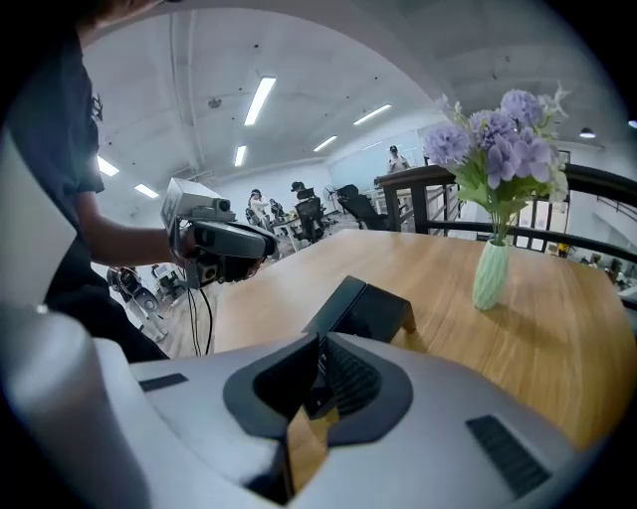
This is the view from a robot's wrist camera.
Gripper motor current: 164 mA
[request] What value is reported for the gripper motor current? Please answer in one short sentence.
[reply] The gripper motor current is 164 mA.
[request] How far into the scene is the spot at (x=363, y=308), counting from the camera? Reply in plain English.
[reply] I'd say 7.9in.
[request] Between the surface at (x=431, y=149) and the spot at (x=363, y=308), how far is it? Reply in plain English.
[reply] I get 8.0in.
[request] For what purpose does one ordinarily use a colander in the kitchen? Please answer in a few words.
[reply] Draining water from food
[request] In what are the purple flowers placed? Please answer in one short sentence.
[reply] The purple flowers are in a pale green vase.
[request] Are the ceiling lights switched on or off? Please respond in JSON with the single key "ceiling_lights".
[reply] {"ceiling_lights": "on"}
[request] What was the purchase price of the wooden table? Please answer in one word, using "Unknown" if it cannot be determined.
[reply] Unknown
